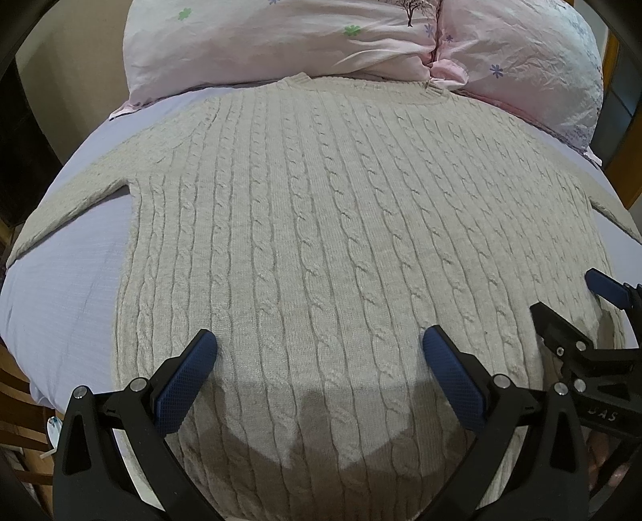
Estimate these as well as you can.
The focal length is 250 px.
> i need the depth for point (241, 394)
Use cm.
The camera is 9.8cm from point (241, 394).
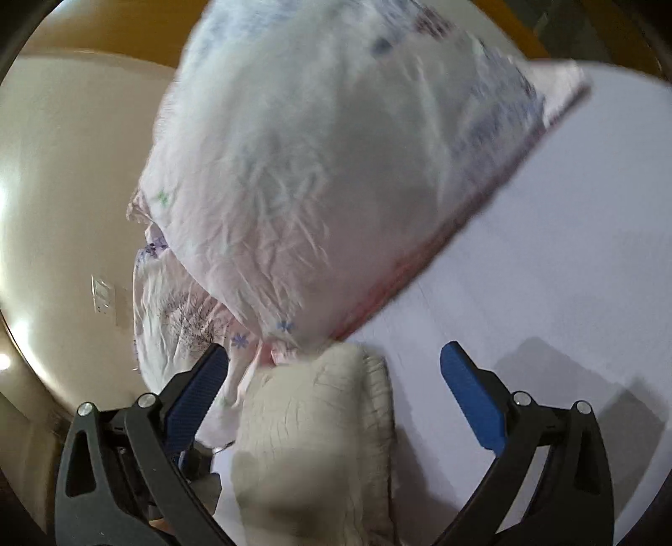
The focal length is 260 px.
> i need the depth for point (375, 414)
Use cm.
The camera is 17.8cm from point (375, 414).
